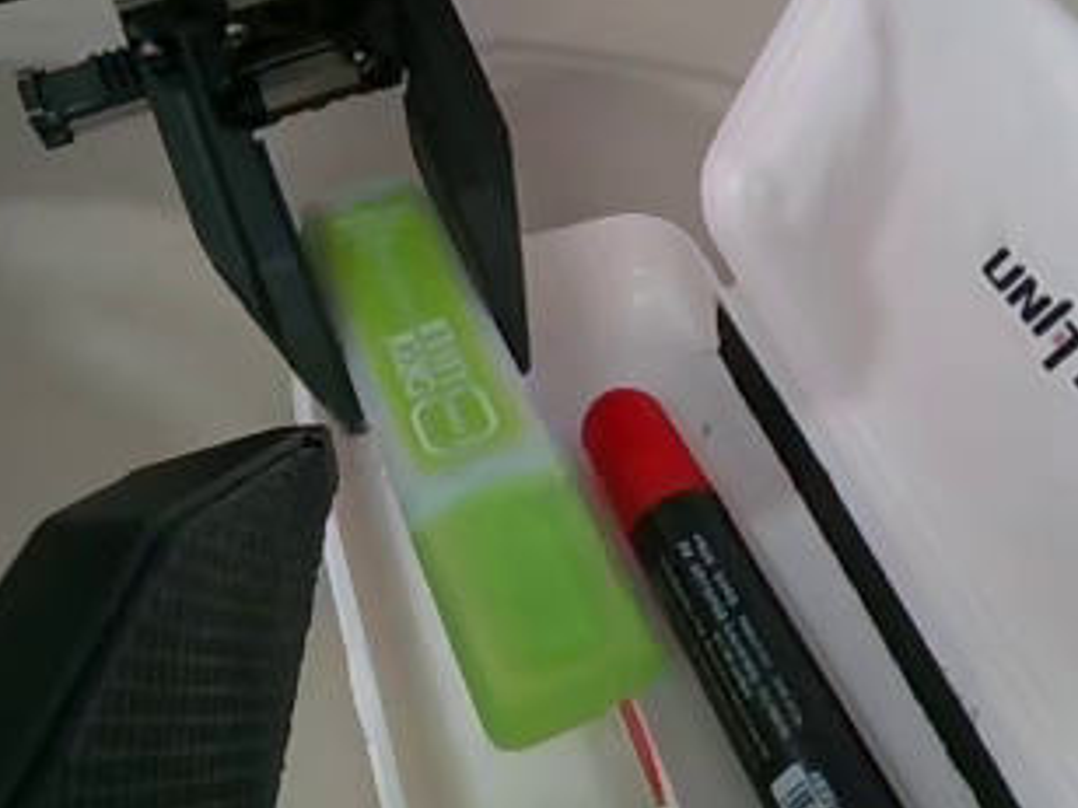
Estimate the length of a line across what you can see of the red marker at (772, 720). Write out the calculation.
True span ≈ 1.7 cm
Endpoints: (732, 745), (828, 687)
Span in pixels = √((828 - 732)² + (745 - 687)²) = 112 px
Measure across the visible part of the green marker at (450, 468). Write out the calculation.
True span ≈ 2.4 cm
Endpoints: (397, 491), (545, 428)
Span in pixels = √((545 - 397)² + (491 - 428)²) = 161 px
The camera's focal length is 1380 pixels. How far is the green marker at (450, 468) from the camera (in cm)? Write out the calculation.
Depth = focal length × true span / span in pixels = 1380 × 2.4 / 161 = 20.6 cm
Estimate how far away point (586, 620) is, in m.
0.192
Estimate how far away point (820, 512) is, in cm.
24.7
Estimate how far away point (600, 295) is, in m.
0.291
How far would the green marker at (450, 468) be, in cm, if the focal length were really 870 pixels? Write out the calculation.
Depth = focal length × true span / span in pixels = 870 × 2.4 / 161 = 13.0 cm
